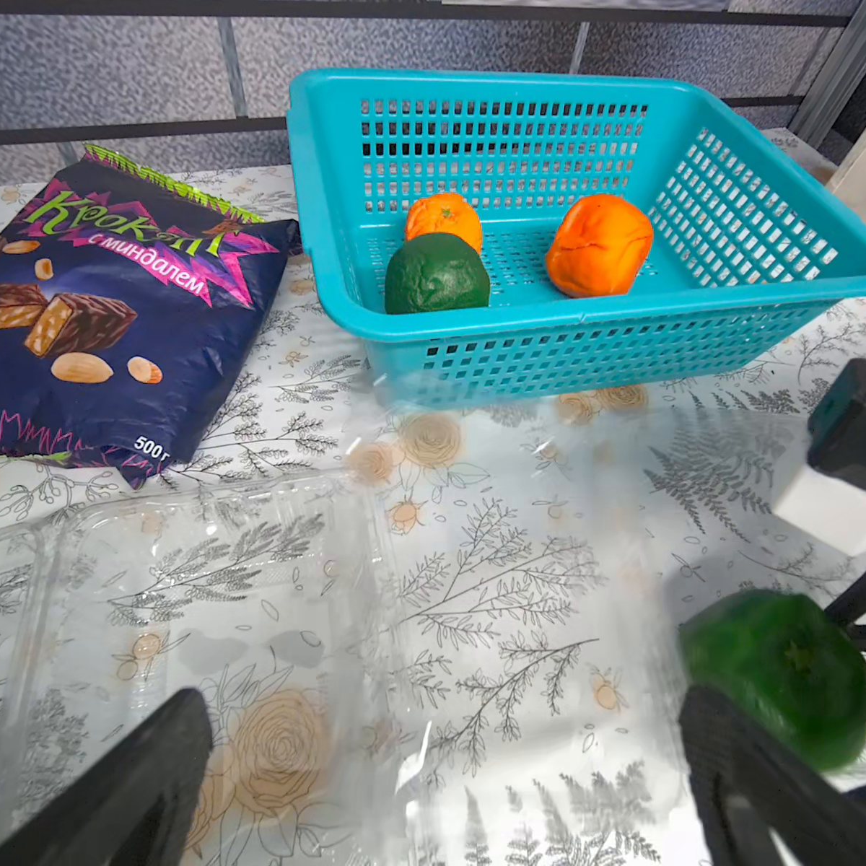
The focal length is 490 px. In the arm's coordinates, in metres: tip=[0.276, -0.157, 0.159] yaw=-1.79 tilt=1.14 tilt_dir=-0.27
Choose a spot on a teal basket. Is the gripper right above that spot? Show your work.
Teal basket: pixel (525, 142)
Where the gripper would land: (401, 779)
Gap right in the picture ≈ 0.080 m
Gap up in the picture ≈ 0.404 m
Picture right, in the arm's axes = (cos(yaw), sin(yaw)) = (cos(-1.79), sin(-1.79)) = (-0.217, -0.976)
Picture up, in the arm's axes = (-sin(yaw), cos(yaw)) = (0.976, -0.217)
Move = gap right × picture right + gap up × picture up = 0.080 × (-0.217, -0.976) + 0.404 × (0.976, -0.217) = (0.377, -0.166) m
Goal = tip + move = (0.276, -0.157) + (0.377, -0.166) = (0.653, -0.323) m
Distance to move = √(0.377² + (-0.166)²) = 0.412 m
Lined up (within 0.02 m)? 0.412 ≥ 0.02, so no
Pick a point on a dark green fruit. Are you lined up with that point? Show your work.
Dark green fruit: pixel (439, 278)
Where the gripper would land: (401, 779)
Gap right in the picture ≈ 0.008 m
Gap up in the picture ≈ 0.229 m
Picture right, in the arm's axes = (cos(yaw), sin(yaw)) = (cos(-1.79), sin(-1.79)) = (-0.217, -0.976)
Picture up, in the arm's axes = (-sin(yaw), cos(yaw)) = (0.976, -0.217)
Move = gap right × picture right + gap up × picture up = 0.008 × (-0.217, -0.976) + 0.229 × (0.976, -0.217) = (0.222, -0.058) m
Goal = tip + move = (0.276, -0.157) + (0.222, -0.058) = (0.498, -0.215) m
Distance to move = √(0.222² + (-0.058)²) = 0.229 m
Lined up (within 0.02 m)? 0.229 ≥ 0.02, so no
